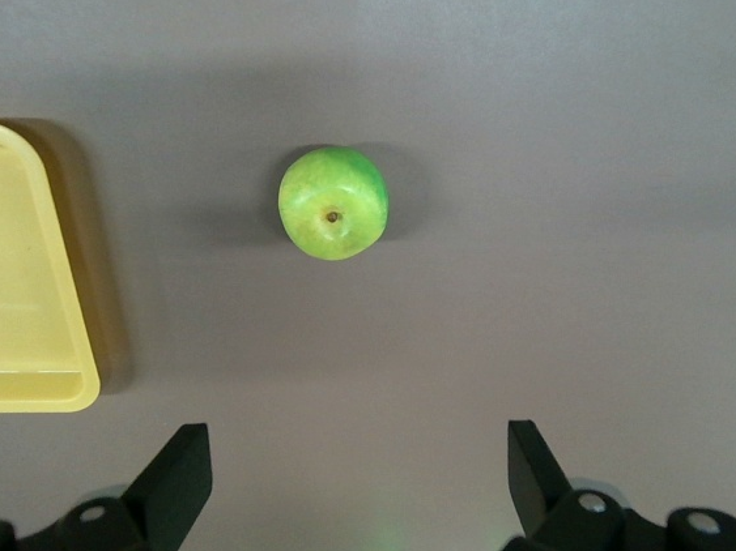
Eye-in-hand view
Operator: How far must the end effector travel sideways and vertically to aim directly at the green apple? (in cm) Count right and up as positive.
Robot: -2.7, 6.8
Operator: If the gripper moves 8 cm in the direction it points, is it still short of the green apple, or not?
Robot: Yep
Operator: Please find the distance between the yellow-orange tray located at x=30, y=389 and the gripper's fingertips. (in cm)
Robot: 44.9
